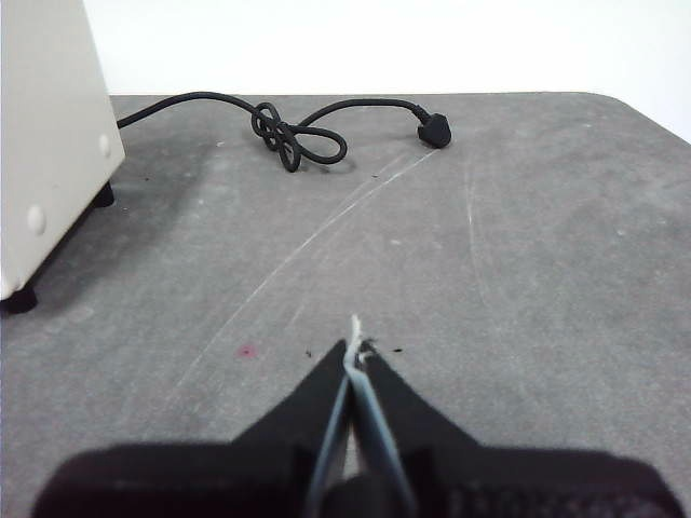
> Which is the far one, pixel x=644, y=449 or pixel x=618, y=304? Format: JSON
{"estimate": "pixel x=618, y=304"}
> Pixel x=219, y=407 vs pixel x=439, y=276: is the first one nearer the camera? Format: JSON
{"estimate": true}
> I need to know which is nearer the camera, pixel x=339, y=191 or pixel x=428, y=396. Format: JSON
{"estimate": "pixel x=428, y=396"}
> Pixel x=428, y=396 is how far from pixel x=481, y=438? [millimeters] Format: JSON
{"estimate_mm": 34}
